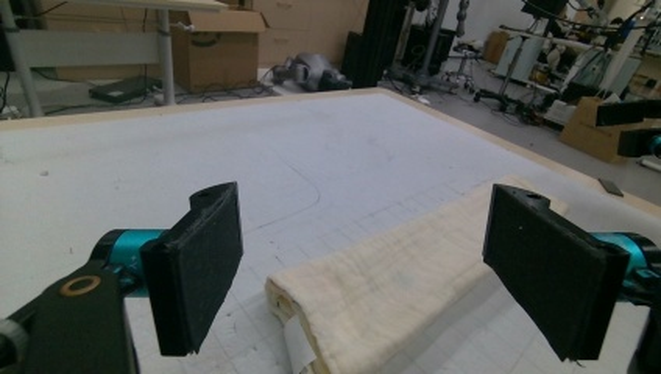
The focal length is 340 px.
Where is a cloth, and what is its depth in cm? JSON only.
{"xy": [365, 295], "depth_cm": 19.9}
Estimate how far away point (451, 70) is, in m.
3.858
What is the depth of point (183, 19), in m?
1.986
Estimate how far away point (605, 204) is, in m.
0.396
